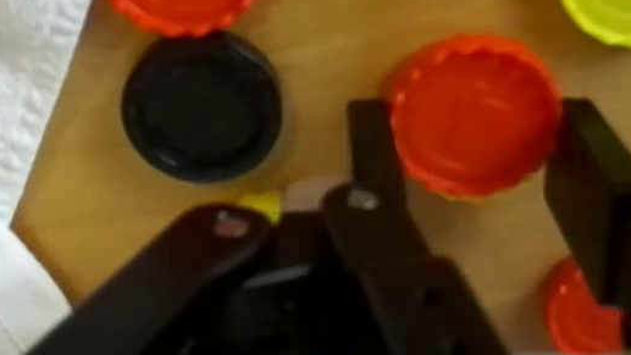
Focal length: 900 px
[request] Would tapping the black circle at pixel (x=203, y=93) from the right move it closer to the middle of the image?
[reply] no
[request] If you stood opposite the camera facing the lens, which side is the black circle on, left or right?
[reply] right
